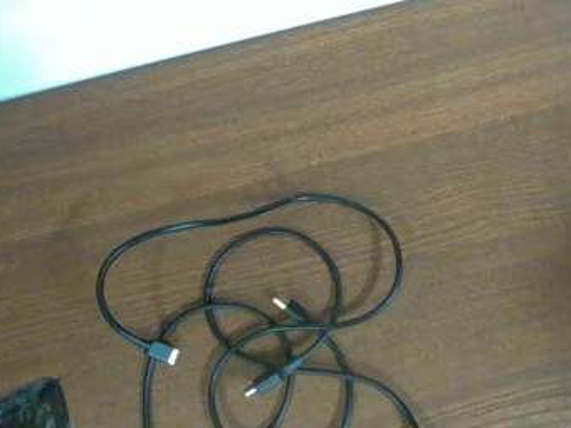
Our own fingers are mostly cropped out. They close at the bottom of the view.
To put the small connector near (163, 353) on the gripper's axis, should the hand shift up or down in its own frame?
Down.
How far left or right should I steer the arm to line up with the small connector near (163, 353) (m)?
Left: 0.151 metres.
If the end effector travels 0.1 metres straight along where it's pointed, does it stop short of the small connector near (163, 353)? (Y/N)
Y.
